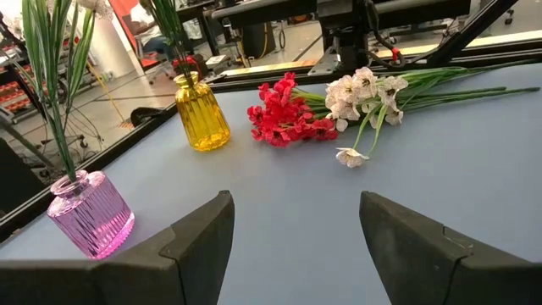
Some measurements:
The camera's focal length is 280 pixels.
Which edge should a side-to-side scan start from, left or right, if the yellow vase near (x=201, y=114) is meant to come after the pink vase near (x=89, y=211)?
left
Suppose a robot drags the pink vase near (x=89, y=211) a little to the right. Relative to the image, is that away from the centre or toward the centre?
toward the centre
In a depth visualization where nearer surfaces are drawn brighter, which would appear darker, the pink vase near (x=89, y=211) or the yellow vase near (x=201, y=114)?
the yellow vase
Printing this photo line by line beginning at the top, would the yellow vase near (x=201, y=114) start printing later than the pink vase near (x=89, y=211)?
no
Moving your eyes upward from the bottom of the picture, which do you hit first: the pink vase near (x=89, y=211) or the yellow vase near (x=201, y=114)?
the pink vase
